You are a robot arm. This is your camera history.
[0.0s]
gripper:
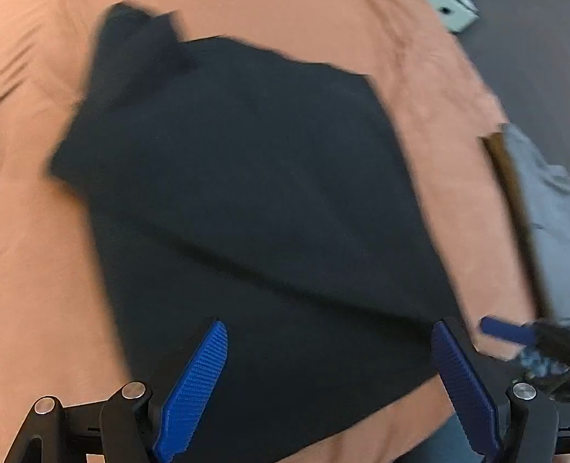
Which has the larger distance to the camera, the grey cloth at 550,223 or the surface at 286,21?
the grey cloth at 550,223
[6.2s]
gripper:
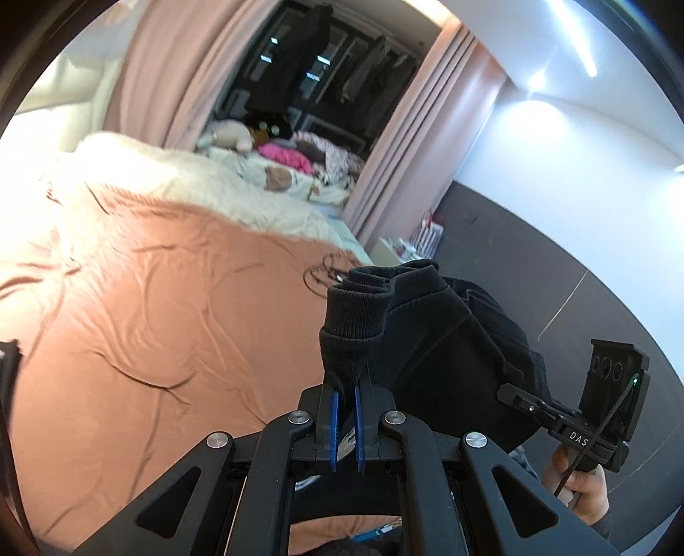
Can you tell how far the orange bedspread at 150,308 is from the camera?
~0.507 m
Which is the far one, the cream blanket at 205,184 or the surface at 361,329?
the cream blanket at 205,184
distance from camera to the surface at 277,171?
~1.549 m
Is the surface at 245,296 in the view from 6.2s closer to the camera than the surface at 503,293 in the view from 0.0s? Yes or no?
no
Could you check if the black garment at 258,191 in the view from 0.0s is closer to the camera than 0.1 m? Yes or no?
no
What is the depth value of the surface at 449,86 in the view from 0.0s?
~0.520 m
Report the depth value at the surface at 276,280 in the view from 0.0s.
~0.229 m
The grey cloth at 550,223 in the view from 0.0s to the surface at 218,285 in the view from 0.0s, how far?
~0.542 m
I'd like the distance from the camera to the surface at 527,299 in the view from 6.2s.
~1.343 m
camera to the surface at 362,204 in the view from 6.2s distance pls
~1.759 m
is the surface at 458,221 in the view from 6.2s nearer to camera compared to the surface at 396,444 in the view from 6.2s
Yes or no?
no
